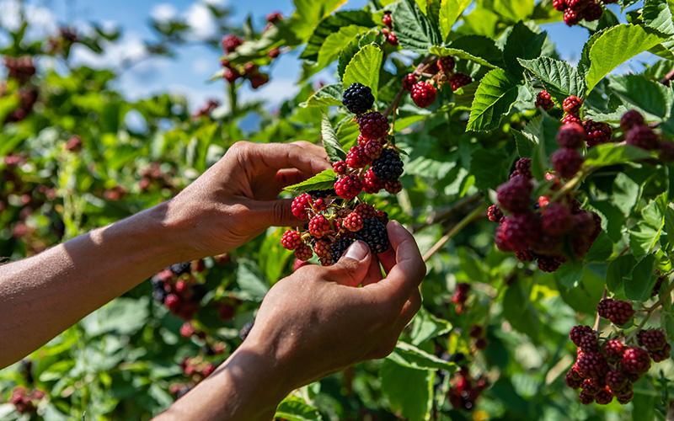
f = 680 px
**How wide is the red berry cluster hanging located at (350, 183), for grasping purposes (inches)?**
about 2.7 in

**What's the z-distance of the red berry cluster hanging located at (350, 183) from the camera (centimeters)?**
about 52.6 cm

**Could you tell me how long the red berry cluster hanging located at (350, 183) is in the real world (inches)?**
about 5.5 in

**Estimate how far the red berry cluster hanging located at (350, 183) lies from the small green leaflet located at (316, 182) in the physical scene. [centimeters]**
about 2.6 cm

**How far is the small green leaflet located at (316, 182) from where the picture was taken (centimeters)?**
about 52.8 cm

